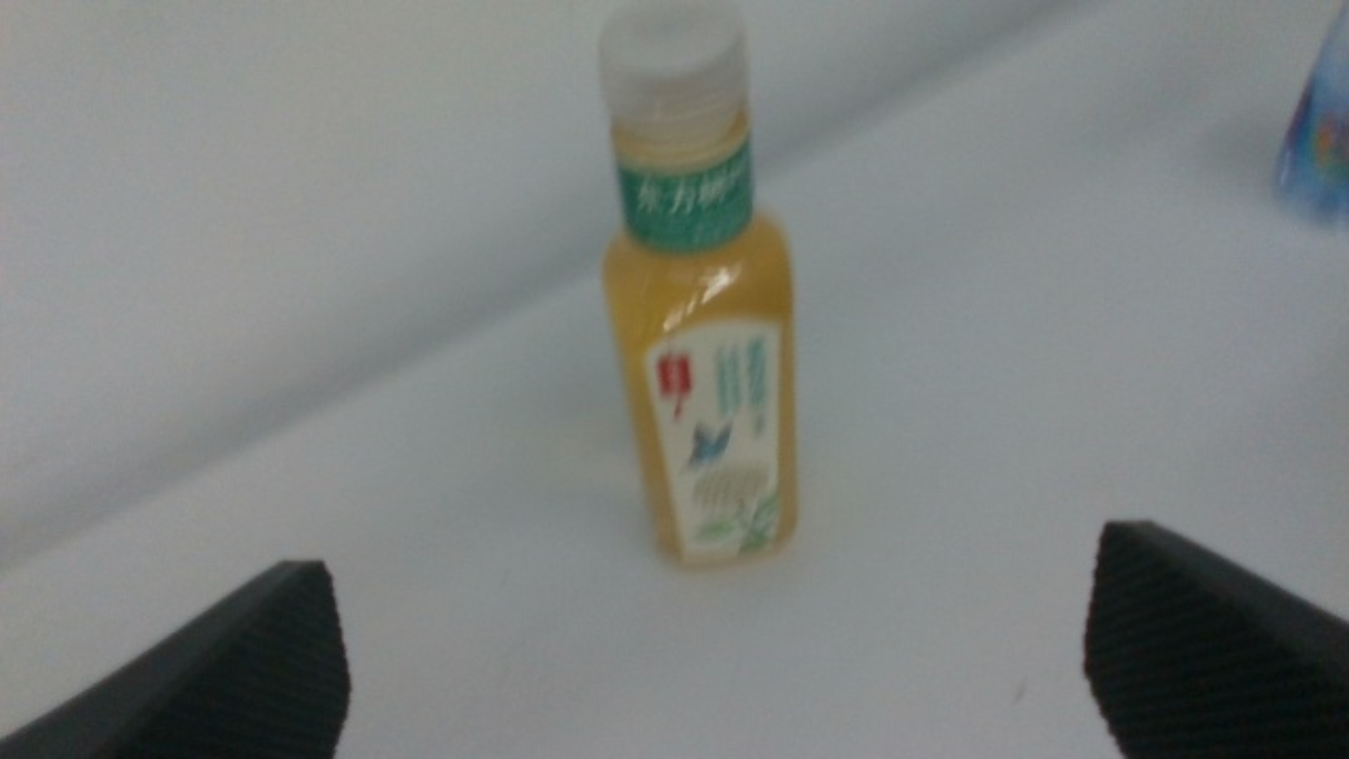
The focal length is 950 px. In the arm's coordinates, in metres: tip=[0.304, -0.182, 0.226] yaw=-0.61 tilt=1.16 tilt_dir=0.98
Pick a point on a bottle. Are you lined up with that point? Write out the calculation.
Bottle: at (696, 260)
Spot straight below the gripper: below the picture
Error right in the picture ≈ -0.001 m
Error up in the picture ≈ 0.167 m
Picture right, in the arm's axes = (cos(yaw), sin(yaw)) = (cos(-0.61), sin(-0.61)) = (0.820, -0.573)
Picture up, in the arm's axes = (-sin(yaw), cos(yaw)) = (0.573, 0.820)
Move = error right * picture right + error up * picture up = -0.001 * (0.820, -0.573) + 0.167 * (0.573, 0.820) = (0.095, 0.138) m
Target = tip + move = (0.304, -0.182) + (0.095, 0.138) = (0.399, -0.044) m
Length of the move = sqrt(0.095^2 + 0.138^2) = 0.168 m
Lined up (within 0.02 m)? 0.168 >= 0.02, so no
